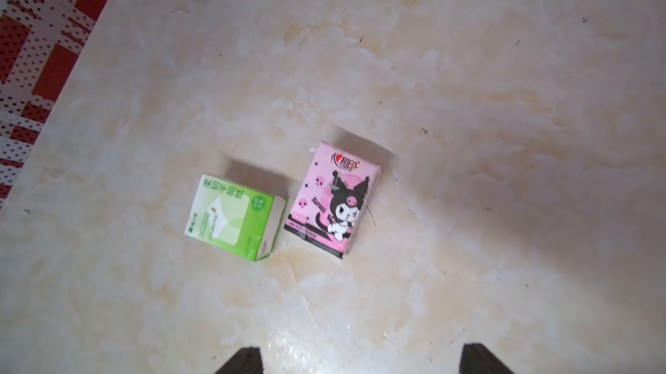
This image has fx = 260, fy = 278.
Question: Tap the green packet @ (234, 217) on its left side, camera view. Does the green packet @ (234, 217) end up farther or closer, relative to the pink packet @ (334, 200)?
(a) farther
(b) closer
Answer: (b)

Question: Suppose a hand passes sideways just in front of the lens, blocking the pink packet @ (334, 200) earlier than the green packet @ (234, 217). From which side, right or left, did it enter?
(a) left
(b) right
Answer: (b)

